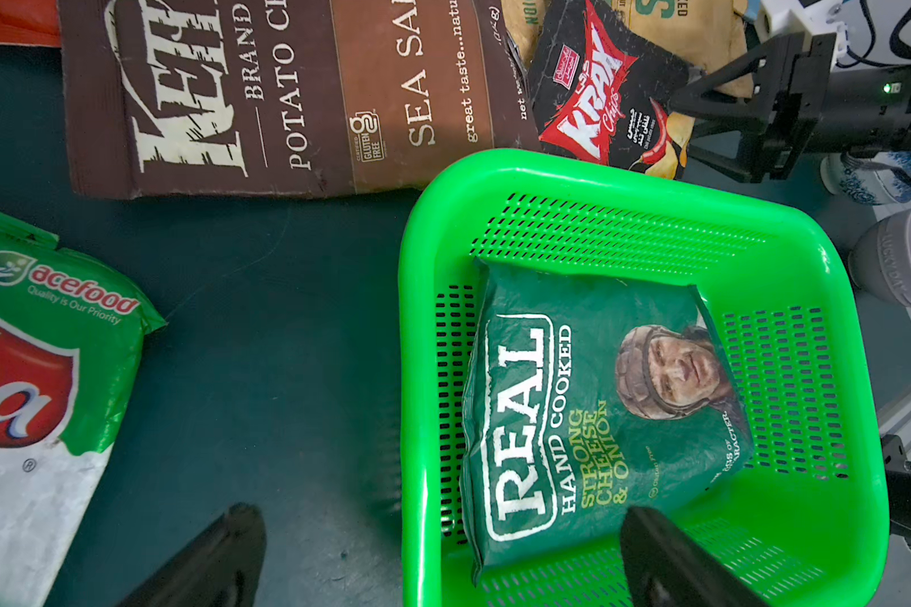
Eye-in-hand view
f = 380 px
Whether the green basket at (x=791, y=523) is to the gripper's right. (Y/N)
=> Y
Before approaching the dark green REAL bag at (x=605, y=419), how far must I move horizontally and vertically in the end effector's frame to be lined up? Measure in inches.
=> Right: 4.8 in / down: 4.1 in
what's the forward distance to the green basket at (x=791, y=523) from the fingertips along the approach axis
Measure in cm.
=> 13.6 cm
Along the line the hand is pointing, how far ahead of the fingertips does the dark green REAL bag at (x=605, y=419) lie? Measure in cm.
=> 15.7 cm
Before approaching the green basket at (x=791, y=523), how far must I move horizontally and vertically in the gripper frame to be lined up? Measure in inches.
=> Right: 10.9 in / down: 7.4 in
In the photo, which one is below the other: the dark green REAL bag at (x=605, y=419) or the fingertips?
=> The fingertips
